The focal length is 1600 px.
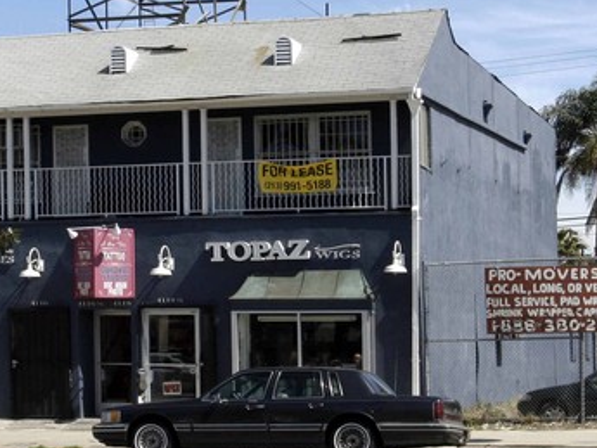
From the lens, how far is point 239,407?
20.9 metres

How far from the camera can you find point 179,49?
30.5 m

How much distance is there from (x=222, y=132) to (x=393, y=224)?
3717 mm

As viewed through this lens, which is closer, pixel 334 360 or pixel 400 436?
pixel 400 436

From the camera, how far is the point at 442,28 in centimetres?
2958

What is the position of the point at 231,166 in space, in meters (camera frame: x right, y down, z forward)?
(-1.20, -1.02, 28.41)

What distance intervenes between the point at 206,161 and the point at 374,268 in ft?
11.8

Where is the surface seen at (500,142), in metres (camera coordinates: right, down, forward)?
(4.43, -1.79, 35.19)

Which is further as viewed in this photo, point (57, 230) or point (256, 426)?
point (57, 230)

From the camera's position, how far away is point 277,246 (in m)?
27.7

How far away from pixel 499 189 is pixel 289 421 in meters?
15.1

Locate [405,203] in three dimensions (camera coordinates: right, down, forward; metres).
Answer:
(1.82, -0.36, 27.28)

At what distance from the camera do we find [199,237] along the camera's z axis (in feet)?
92.1

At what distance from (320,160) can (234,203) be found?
5.71 feet

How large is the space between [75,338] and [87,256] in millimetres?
1852

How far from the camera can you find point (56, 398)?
28.8 m

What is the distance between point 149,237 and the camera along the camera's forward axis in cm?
2832

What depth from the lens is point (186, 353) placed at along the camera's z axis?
28310 millimetres

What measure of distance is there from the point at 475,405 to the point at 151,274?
6.37m

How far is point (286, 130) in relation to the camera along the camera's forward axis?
93.4 ft

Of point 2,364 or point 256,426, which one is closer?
point 256,426
